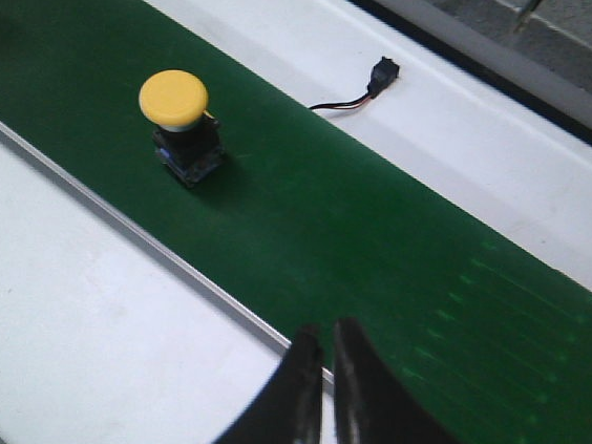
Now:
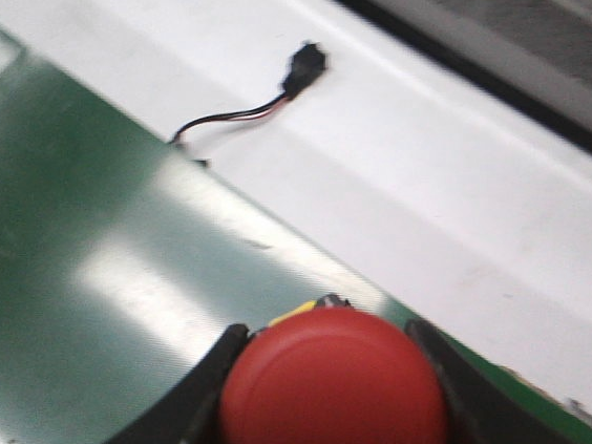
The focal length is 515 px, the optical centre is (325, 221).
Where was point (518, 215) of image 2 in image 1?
[547, 188]
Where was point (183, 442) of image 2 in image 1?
on the gripper
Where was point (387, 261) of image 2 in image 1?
hidden
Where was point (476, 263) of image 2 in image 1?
[518, 219]
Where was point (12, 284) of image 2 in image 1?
[233, 199]
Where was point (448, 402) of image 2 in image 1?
on the gripper
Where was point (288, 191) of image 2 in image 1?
hidden
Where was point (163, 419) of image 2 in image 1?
on the gripper
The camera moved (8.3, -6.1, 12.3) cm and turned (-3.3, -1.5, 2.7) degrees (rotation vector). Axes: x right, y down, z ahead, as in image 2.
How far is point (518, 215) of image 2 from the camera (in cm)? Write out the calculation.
Same point in image 1: (547, 188)
Lens distortion: small
Corrected for the turn = (547, 188) rotated by (3.3, 1.5, -2.7) degrees = (562, 147)
Shift in y = 147 − 215 = -68 px
Pixels from centre = 147 − 221 = -74 px
Depth = (focal length × move down − pixels from centre × move ahead) / shift = (515 × (-6.1) − (-74) × 12.3) / (-68) = (-3141.5 − (-910.2)) / (-68) = -2231.3 / (-68) = 32.8 cm
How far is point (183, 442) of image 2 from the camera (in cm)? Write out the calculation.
Same point in image 1: it moves with the camera, so can't triangulate
Depth by eye ≈ 6.9 cm
